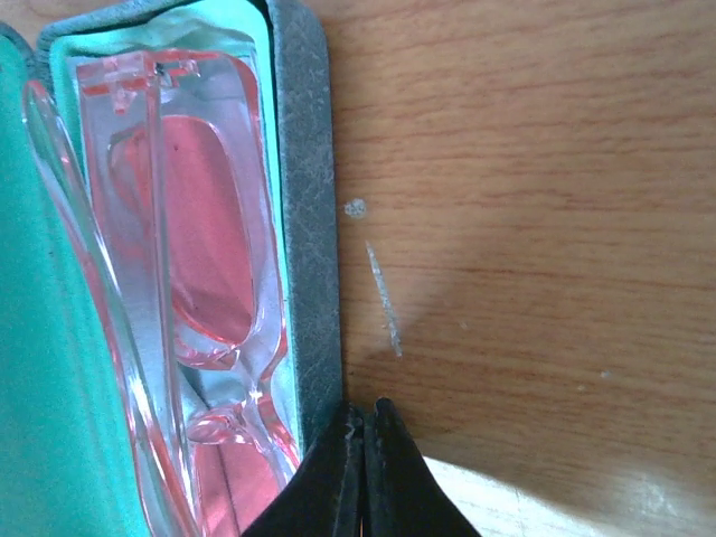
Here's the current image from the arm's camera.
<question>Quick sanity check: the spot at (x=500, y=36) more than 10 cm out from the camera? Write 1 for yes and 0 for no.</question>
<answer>0</answer>
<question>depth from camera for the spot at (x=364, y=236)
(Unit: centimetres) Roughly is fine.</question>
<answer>9 cm.</answer>
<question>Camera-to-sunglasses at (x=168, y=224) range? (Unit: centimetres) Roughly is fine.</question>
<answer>10 cm.</answer>
